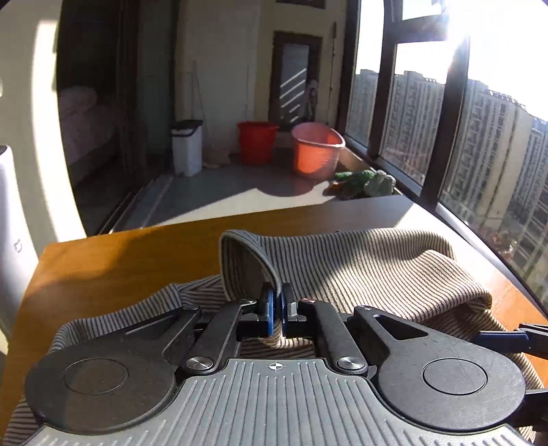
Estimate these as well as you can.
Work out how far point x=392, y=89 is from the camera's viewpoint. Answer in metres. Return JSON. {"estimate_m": 1.38}
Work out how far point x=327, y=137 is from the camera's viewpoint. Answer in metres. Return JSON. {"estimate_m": 1.99}
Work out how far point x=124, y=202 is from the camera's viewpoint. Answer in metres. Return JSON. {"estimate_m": 1.24}
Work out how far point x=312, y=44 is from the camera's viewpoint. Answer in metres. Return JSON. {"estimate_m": 1.79}
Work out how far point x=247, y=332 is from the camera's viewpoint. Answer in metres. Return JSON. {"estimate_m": 0.09}
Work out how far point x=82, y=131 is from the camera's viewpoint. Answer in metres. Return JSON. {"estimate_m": 1.31}
